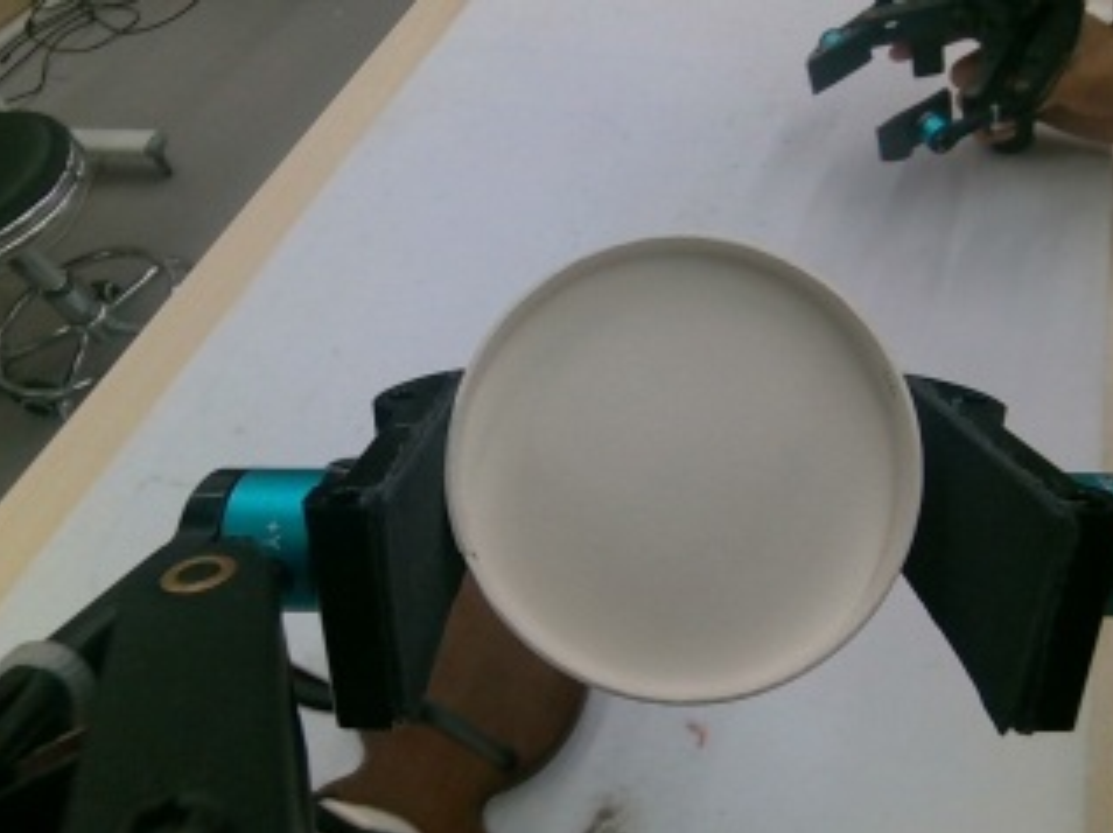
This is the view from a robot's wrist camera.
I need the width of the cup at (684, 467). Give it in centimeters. Roughly 5.4 cm
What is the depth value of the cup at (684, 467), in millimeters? Roughly 89 mm
